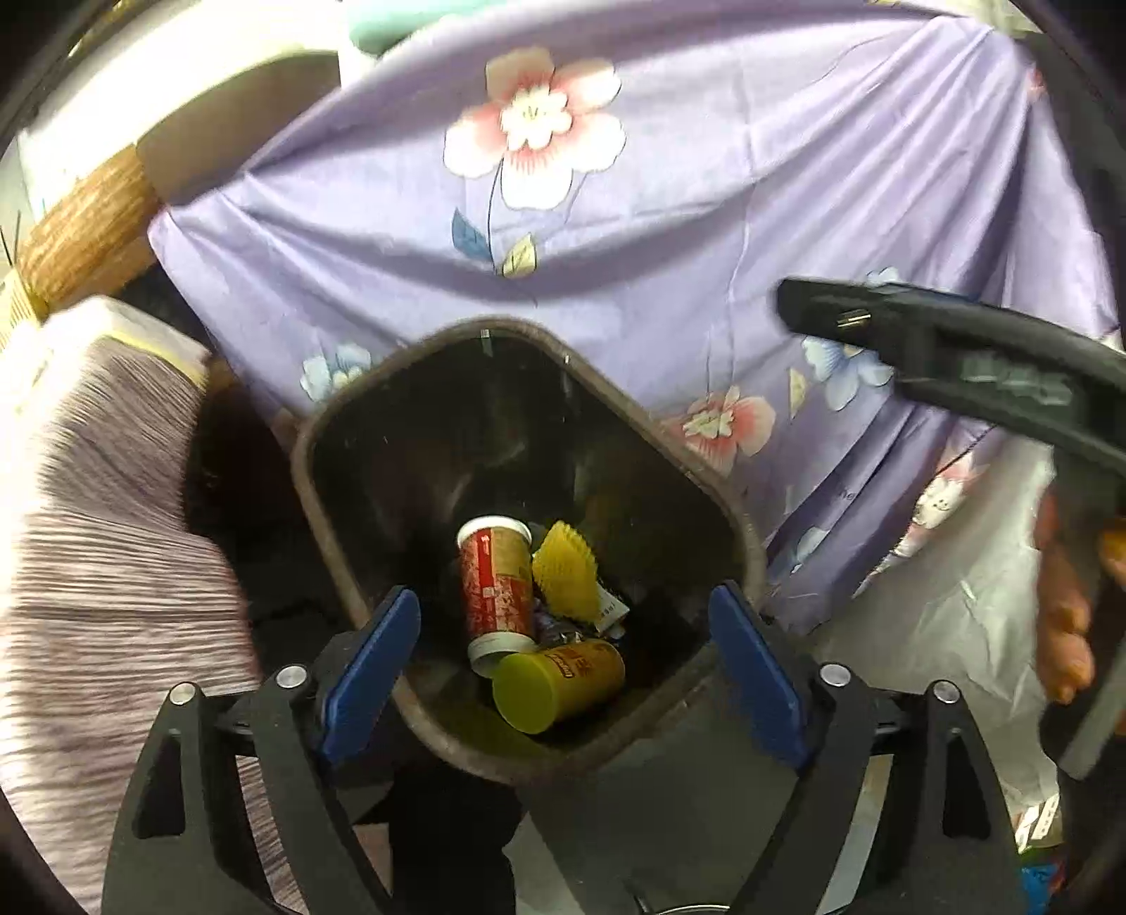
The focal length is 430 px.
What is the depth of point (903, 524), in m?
0.341
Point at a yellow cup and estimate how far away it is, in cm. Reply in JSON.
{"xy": [555, 679], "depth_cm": 31.4}
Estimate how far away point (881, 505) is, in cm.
35.6
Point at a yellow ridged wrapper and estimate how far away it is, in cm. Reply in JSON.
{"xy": [563, 571], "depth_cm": 44.8}
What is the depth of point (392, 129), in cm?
28.4
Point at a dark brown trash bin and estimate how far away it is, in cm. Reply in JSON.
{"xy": [732, 521], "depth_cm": 22.7}
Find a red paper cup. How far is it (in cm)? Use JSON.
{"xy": [496, 584], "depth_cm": 41.8}
